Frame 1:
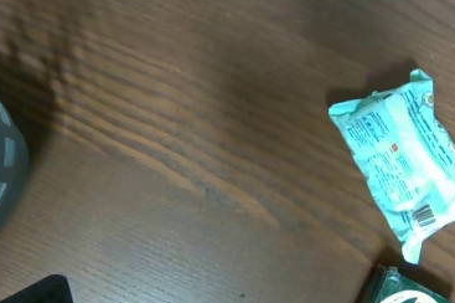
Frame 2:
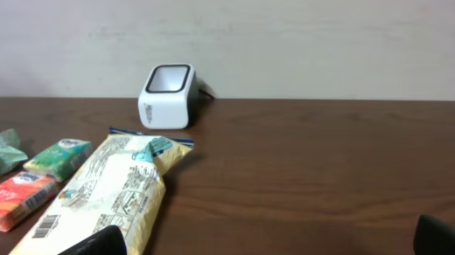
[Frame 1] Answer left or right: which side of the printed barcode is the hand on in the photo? left
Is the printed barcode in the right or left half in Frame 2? left
